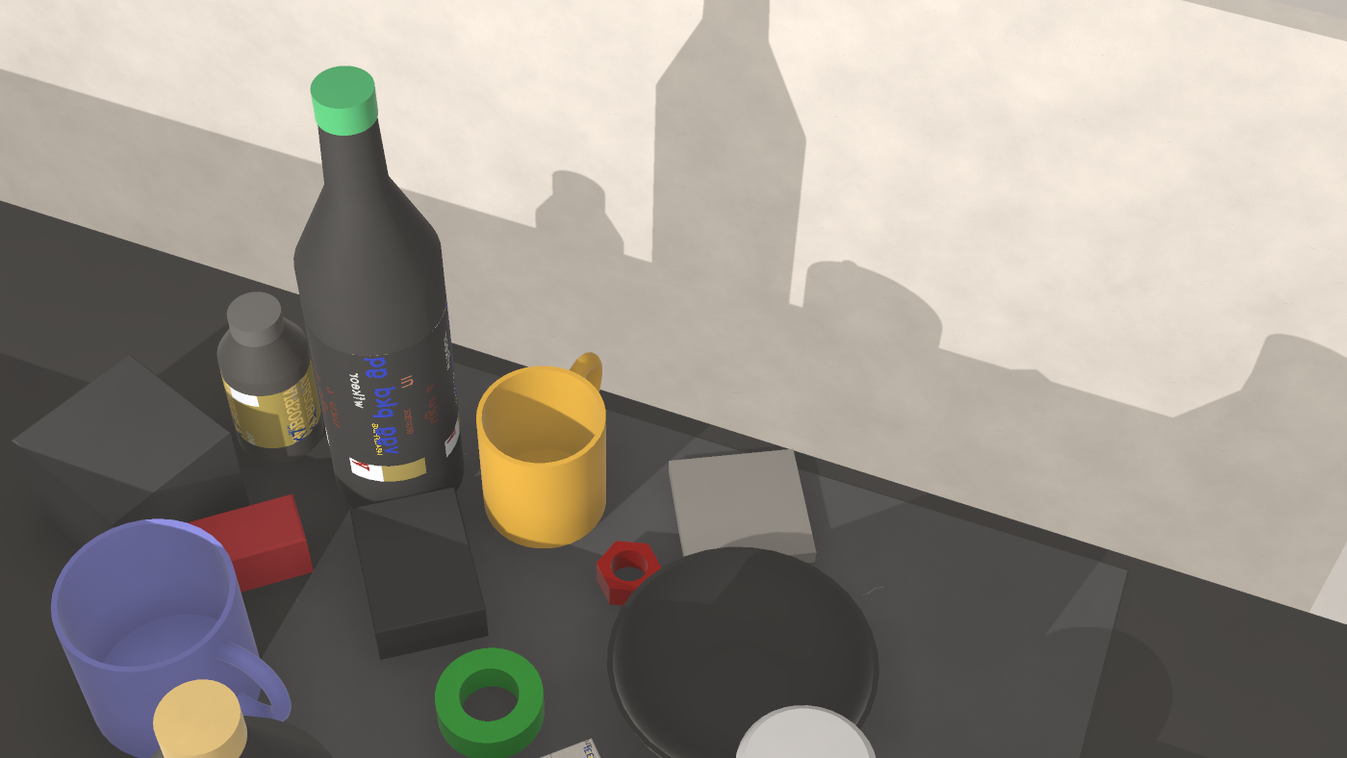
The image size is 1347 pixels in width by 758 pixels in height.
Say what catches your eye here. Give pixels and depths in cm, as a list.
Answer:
- block [262,542]: 102.8 cm

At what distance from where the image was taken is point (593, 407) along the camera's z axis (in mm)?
1055

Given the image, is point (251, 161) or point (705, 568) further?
point (251, 161)

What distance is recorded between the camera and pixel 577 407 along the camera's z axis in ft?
3.514

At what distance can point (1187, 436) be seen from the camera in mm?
1364

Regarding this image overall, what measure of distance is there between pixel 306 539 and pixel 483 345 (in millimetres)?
546

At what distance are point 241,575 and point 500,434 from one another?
16.6cm

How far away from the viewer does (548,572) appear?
3.480 ft

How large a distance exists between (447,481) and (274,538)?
0.347 feet

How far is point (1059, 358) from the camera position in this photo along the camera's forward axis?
135.4 centimetres

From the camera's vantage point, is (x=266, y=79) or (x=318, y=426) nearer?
(x=318, y=426)

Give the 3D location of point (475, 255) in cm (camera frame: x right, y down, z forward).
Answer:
(-16.1, -10.1, 151.5)

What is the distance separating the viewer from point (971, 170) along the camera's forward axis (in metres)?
1.252

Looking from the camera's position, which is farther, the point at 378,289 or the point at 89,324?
the point at 89,324

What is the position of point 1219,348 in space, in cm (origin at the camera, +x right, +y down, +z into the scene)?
(37.9, -2.1, 128.8)

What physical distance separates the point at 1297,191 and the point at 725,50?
381mm

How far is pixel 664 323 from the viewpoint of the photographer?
1491mm

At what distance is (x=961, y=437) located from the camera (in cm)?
145.9
